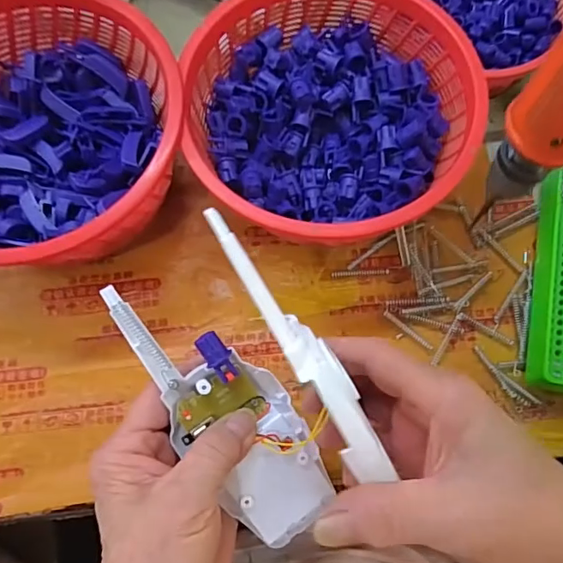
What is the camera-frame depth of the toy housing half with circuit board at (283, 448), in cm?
26.9
